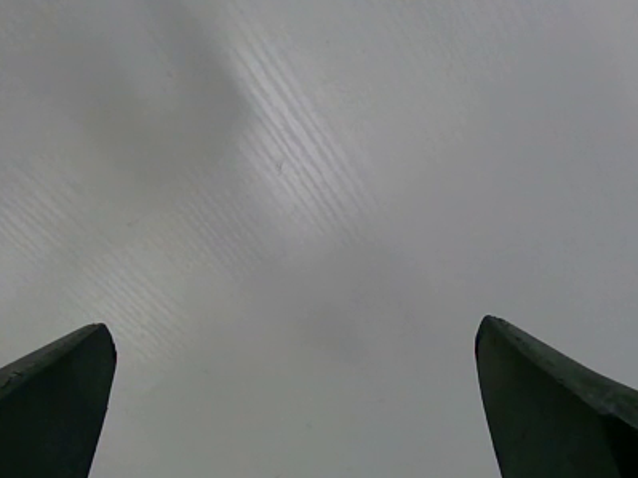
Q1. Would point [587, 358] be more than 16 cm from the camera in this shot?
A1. yes

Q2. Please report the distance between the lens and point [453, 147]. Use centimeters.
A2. 29.6 cm

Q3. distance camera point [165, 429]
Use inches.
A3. 12.0 in

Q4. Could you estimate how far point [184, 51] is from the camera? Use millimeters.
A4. 247 mm

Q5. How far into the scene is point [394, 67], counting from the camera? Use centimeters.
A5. 27.4 cm

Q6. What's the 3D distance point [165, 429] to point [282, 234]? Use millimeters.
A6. 113 mm

